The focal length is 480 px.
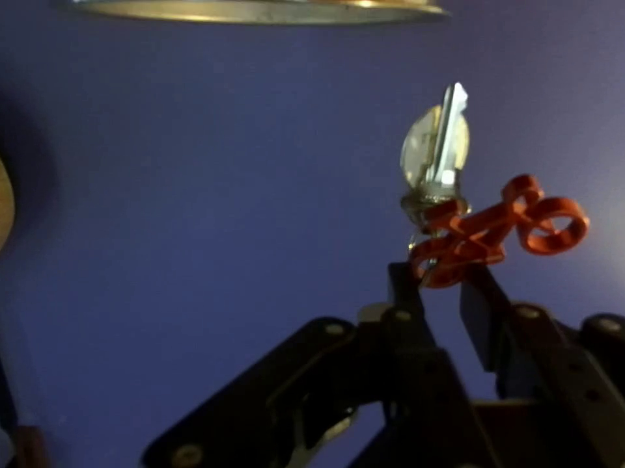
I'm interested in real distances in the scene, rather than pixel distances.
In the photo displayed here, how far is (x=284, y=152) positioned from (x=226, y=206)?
0.331ft

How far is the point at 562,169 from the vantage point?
1.820 ft

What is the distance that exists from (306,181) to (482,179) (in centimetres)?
21.4

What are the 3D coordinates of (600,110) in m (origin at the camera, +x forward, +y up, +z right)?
(0.525, 0.143, 0.331)

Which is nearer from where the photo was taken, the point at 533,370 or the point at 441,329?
the point at 533,370

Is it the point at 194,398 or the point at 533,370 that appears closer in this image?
the point at 533,370

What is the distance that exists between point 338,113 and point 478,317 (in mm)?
444

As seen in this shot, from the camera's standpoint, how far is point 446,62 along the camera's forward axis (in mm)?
520

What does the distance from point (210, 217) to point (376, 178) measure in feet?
0.70

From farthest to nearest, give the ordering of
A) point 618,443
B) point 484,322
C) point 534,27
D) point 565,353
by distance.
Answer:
point 534,27 > point 484,322 > point 565,353 > point 618,443

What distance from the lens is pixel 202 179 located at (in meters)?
0.59

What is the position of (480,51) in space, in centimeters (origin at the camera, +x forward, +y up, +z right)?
(51.3, 20.2, 18.5)

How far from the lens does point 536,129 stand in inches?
21.25

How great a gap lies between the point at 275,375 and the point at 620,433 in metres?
0.06

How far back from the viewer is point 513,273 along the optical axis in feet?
2.02

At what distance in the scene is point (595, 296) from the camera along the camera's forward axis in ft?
2.02

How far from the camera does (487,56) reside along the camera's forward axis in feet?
1.69

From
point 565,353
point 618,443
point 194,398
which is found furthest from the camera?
point 194,398

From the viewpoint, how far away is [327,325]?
0.392 ft

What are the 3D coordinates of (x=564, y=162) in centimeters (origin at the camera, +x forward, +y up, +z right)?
(55.1, 8.6, 30.2)

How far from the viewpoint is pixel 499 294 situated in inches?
5.31

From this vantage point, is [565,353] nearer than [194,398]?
Yes

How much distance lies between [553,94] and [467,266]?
0.46 m
